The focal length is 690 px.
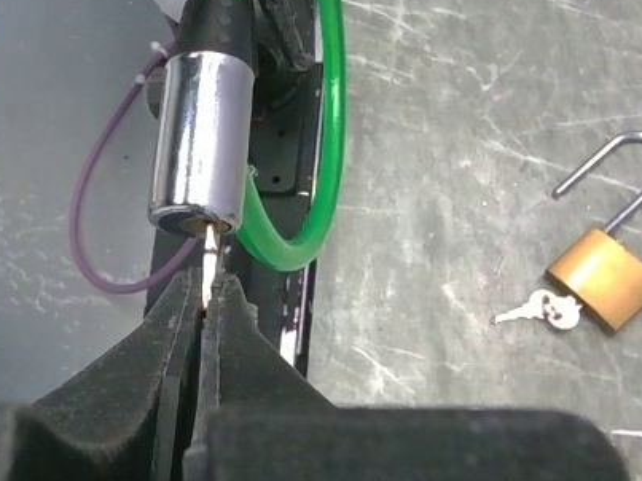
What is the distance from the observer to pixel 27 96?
1.946ft

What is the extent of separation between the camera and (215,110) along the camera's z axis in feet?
0.50

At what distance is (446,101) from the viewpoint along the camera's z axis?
1.778 ft

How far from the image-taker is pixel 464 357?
485 millimetres

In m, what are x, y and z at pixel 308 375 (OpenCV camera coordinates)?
(-0.011, 0.094, 0.496)

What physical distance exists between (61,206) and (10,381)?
14.6 cm

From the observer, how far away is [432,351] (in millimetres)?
489

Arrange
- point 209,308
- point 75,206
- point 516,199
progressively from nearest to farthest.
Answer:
point 209,308 < point 516,199 < point 75,206

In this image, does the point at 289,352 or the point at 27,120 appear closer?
the point at 289,352

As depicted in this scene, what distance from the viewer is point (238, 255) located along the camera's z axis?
1.727 ft

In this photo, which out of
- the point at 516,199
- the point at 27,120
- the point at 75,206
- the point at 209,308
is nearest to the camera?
the point at 209,308

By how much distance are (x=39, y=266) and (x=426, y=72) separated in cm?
34.8

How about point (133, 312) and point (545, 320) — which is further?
point (133, 312)

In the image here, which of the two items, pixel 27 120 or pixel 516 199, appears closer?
pixel 516 199

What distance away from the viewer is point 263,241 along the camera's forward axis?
0.21 metres

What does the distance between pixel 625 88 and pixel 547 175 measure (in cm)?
8.9

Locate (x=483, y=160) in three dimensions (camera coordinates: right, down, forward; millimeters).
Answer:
(118, -60, 525)

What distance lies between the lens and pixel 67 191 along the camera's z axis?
559mm

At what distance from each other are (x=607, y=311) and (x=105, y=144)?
397mm

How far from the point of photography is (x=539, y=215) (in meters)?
0.51

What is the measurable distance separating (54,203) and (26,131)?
0.08m

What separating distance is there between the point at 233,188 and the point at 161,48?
1.549ft

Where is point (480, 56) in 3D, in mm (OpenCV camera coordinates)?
(122, -144, 549)
